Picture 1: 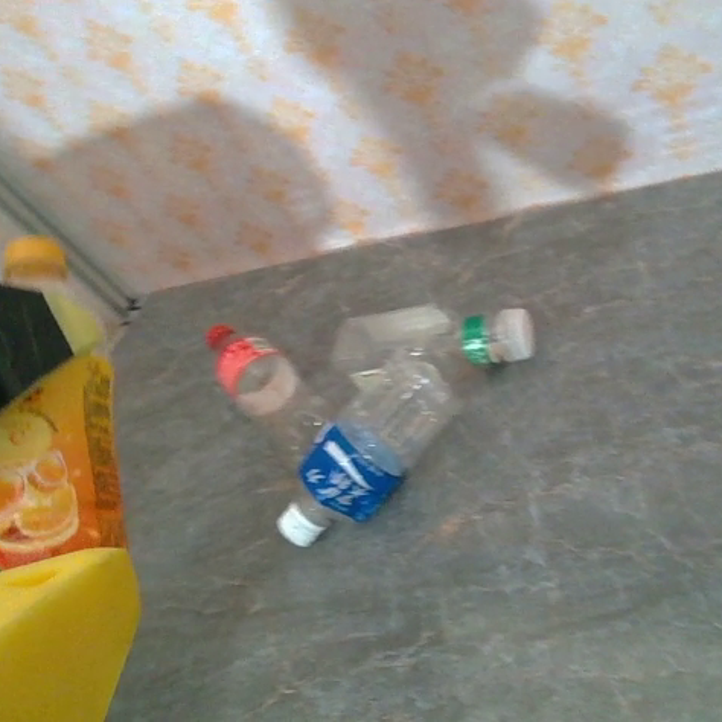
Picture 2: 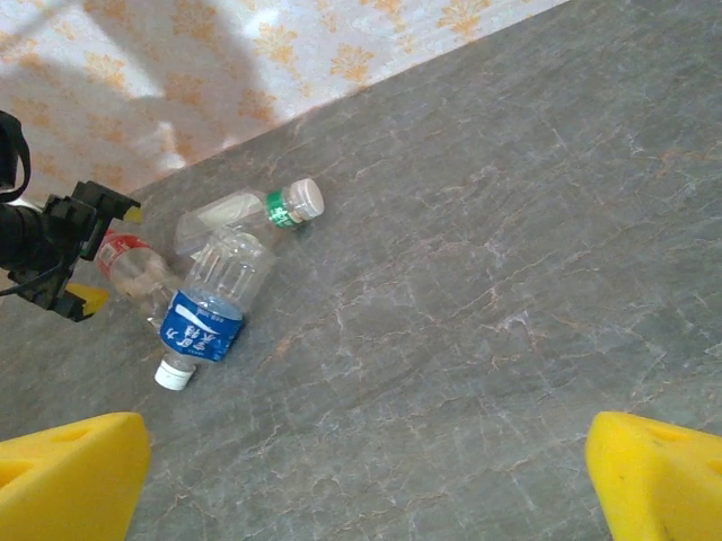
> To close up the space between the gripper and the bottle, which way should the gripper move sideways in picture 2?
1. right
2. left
2. left
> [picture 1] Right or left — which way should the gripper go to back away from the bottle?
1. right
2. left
2. left
